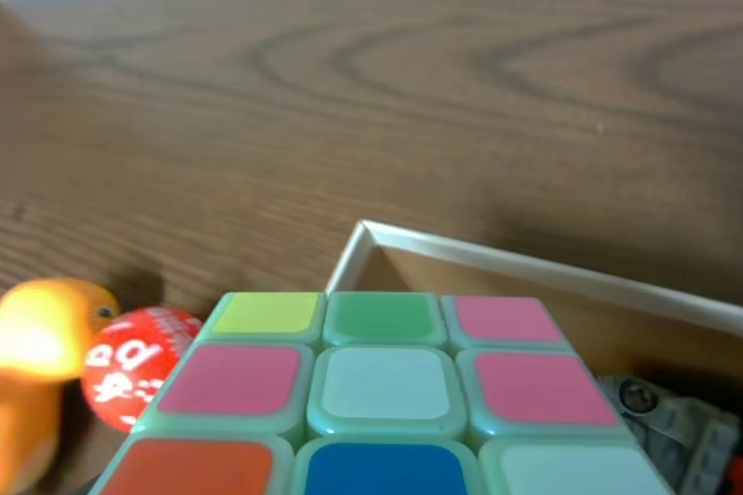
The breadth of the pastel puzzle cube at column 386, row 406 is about 0.9 inches.
